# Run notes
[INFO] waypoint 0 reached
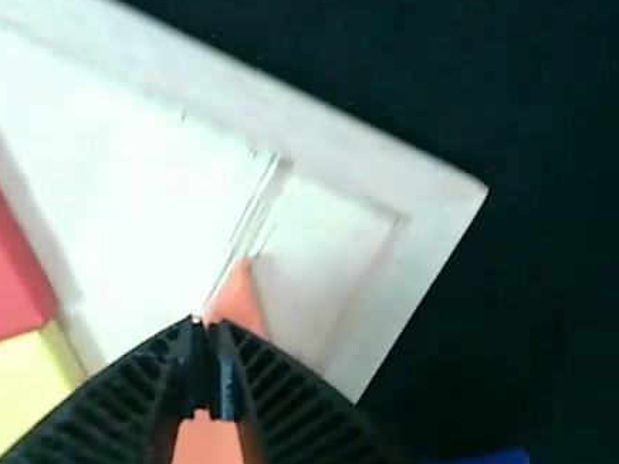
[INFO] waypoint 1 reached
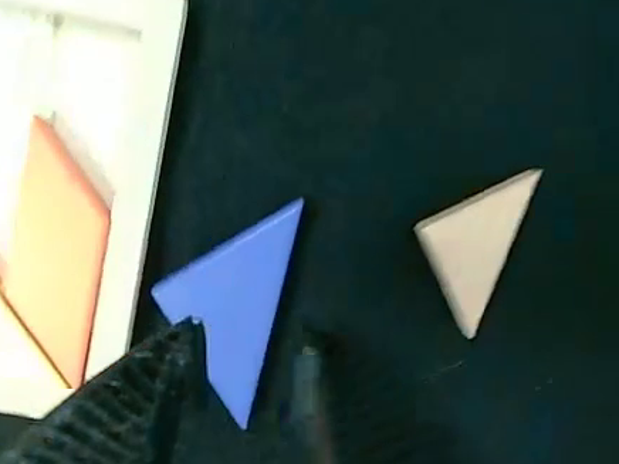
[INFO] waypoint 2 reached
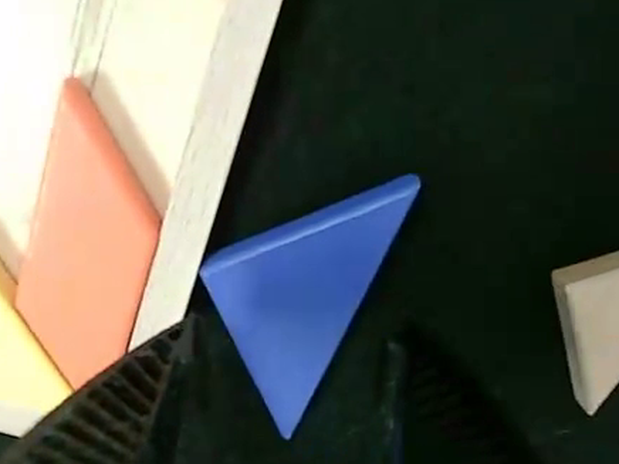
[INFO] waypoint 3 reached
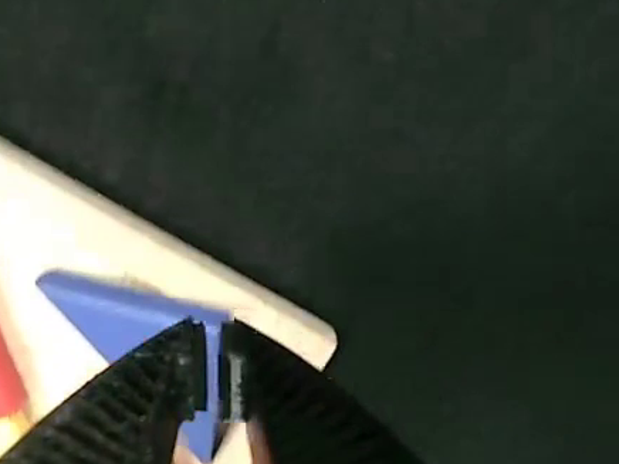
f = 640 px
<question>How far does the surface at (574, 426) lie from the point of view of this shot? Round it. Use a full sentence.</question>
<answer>The photo places the surface at (574, 426) at a depth of 19 centimetres.</answer>
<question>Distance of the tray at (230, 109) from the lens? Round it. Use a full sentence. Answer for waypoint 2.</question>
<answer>The tray at (230, 109) appears at a camera distance of 12 centimetres.</answer>
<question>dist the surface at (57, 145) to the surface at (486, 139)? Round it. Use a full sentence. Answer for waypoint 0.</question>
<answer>Going straight from the surface at (57, 145) to the surface at (486, 139) covers 8 centimetres.</answer>
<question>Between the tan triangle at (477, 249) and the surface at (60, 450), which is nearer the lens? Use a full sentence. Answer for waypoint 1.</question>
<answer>Weighing the surface at (60, 450) against the tan triangle at (477, 249) for camera distance, the nearer is the surface at (60, 450).</answer>
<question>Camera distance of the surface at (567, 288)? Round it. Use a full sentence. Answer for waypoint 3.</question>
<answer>From where the picture was taken, the surface at (567, 288) is about 17 centimetres away.</answer>
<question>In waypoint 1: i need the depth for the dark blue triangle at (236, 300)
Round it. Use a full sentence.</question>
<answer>The dark blue triangle at (236, 300) is at a depth of 17 centimetres.</answer>
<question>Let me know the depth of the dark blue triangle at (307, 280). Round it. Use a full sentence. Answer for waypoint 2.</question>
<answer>The camera is separated from the dark blue triangle at (307, 280) by 13 centimetres.</answer>
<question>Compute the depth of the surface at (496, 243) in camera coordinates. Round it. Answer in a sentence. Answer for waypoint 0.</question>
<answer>The camera's distance to the surface at (496, 243) comes out to 13 centimetres.</answer>
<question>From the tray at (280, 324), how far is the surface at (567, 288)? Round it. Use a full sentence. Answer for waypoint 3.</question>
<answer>A straight line from the tray at (280, 324) to the surface at (567, 288) would be 8 centimetres long.</answer>
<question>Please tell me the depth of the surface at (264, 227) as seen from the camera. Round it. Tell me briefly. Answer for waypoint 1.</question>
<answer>The depth at the surface at (264, 227) is 17 centimetres.</answer>
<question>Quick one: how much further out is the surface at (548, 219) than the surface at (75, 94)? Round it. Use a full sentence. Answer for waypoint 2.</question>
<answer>The additional distance from the camera to the surface at (548, 219), beyond the surface at (75, 94), is 2 centimetres.</answer>
